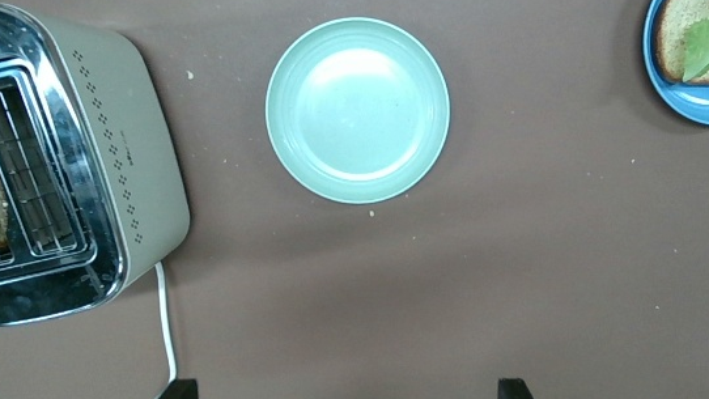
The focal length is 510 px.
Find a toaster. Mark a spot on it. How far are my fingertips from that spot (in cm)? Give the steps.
Where the fingertips would meet: pixel (350, 389), depth ≈ 16.4 cm
Toaster: pixel (59, 106), depth ≈ 38.4 cm
Forward = object depth − fingertip depth = 38.4 − 16.4 = 22.0 cm
Right of the fingertips ≈ -23.6 cm
Down from the fingertips ≈ -13.2 cm
Distance = √(forward² + right² + down²) = √(22.0² + (-23.6)² + (-13.2)²) = 34.9 cm
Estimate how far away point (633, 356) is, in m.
0.65
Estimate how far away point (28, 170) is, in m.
0.40
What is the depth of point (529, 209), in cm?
60.3
